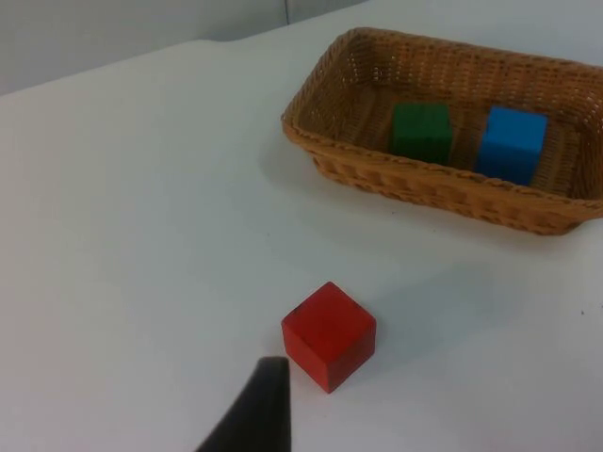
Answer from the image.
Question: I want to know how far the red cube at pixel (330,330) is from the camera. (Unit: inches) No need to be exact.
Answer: 16 inches, roughly.

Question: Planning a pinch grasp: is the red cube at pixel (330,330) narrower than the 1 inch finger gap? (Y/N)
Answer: N

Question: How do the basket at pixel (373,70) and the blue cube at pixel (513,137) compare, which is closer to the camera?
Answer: The blue cube is the nearer one.

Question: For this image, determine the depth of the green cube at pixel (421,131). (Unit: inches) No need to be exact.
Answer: Roughly 20 inches.

